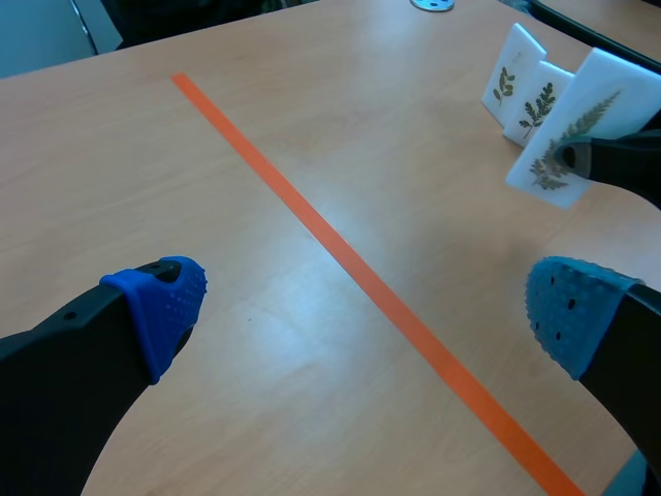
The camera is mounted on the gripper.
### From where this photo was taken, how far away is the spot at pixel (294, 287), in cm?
Looking through the camera, the spot at pixel (294, 287) is about 33.4 cm away.

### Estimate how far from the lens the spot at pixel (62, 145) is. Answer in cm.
Along the camera's viewing axis, the spot at pixel (62, 145) is 41.4 cm out.

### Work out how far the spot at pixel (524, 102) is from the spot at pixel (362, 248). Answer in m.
The 3D distance between the spot at pixel (524, 102) and the spot at pixel (362, 248) comes to 0.259 m.

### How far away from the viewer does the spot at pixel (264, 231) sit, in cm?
Along the camera's viewing axis, the spot at pixel (264, 231) is 36.6 cm out.

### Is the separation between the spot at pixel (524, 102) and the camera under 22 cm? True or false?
false

